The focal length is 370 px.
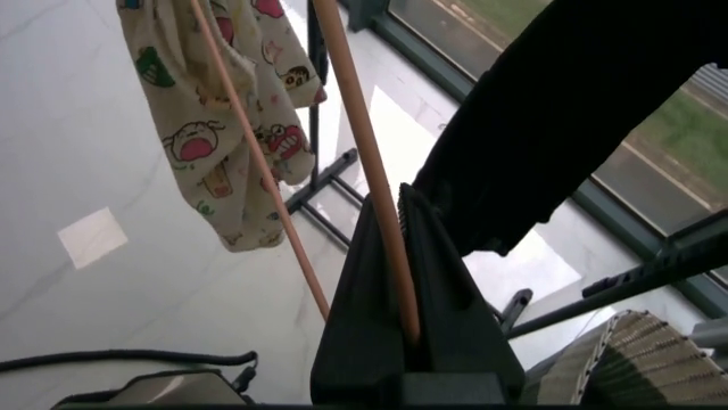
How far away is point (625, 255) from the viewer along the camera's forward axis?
1.260 m

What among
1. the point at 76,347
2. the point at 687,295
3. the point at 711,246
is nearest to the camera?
the point at 711,246

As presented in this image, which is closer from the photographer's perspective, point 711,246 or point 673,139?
point 711,246

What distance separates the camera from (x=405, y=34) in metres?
1.561

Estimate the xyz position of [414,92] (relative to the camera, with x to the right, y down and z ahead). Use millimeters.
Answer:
(213, -458, 1499)

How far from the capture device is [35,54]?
1.304 metres

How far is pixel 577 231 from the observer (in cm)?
127.6

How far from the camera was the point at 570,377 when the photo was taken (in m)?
0.641

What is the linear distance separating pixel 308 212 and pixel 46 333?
74.6 centimetres

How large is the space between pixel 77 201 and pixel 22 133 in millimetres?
325

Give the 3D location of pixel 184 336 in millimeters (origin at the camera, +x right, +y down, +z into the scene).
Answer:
(-464, 343, 951)

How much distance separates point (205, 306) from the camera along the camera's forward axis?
0.999 metres

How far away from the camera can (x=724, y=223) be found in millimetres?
1063

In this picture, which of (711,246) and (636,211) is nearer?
(711,246)

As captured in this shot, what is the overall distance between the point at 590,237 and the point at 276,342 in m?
1.099

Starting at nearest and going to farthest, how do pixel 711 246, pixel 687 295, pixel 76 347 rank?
1. pixel 711 246
2. pixel 76 347
3. pixel 687 295

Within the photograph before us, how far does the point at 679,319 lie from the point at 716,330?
9.6 centimetres

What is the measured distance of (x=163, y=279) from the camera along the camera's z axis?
3.333 ft

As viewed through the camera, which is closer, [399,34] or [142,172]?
[142,172]

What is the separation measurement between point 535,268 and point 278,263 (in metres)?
0.820

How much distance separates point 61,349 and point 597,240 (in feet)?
5.334

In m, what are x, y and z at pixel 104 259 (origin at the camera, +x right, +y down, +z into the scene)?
(-0.723, 0.151, 1.014)

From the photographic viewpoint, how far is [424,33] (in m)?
1.510
